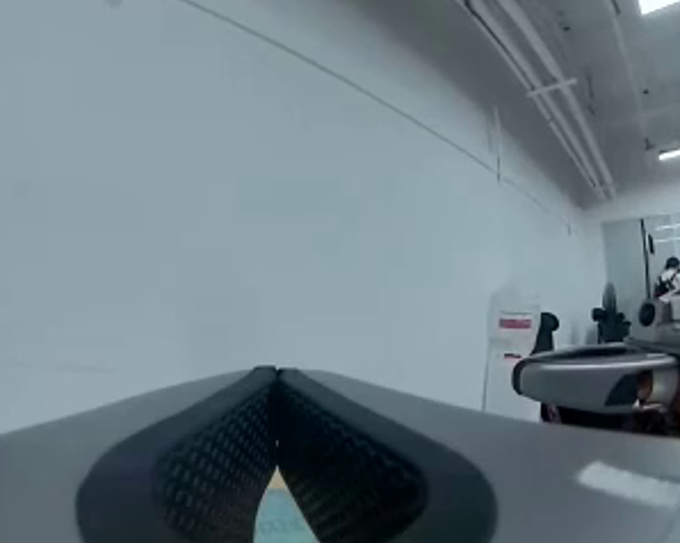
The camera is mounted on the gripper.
Taking the spot at pixel (90, 142) as the reference, how far behind it is the spot at pixel (523, 270) in depth? Answer in metres. Reply in plain English.
By about 1.99 m.
Can you estimate how far the spot at pixel (478, 37) is from the spot at pixel (183, 144)? Answer in metres. Reply in plain English.
Roughly 2.84 m in a straight line.
Check if the spot at pixel (555, 195) is closer to camera than the spot at pixel (478, 37).
Nope
Which sits further from the lens, the spot at pixel (96, 201) or the spot at pixel (405, 158)? Reply in plain English.
My answer is the spot at pixel (405, 158).
How much distance lies between the spot at pixel (555, 195) and the spot at pixel (90, 142), point to point? Answer in metres. Reply in plain English.
roughly 4.31 m
How far away does the spot at pixel (183, 144) sit from the point where this was shot? Answer in metres. Reply in plain English.
It's 0.84 m away.
